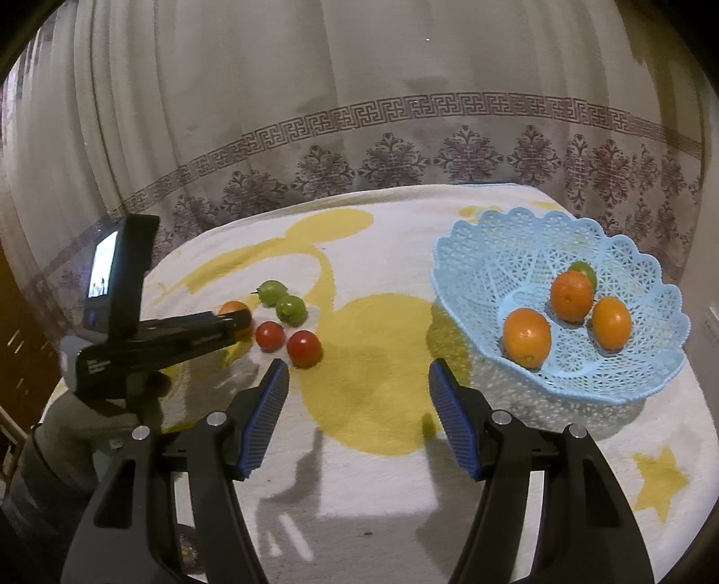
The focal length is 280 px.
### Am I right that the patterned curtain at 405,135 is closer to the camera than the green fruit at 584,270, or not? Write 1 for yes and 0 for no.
0

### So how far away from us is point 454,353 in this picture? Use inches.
It's about 8 in away.

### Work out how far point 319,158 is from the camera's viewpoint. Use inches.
It's 21 in away.

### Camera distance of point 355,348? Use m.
Close to 0.23 m.

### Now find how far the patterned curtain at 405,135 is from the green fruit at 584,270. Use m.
Close to 0.43 m.

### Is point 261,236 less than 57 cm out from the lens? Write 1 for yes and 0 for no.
1

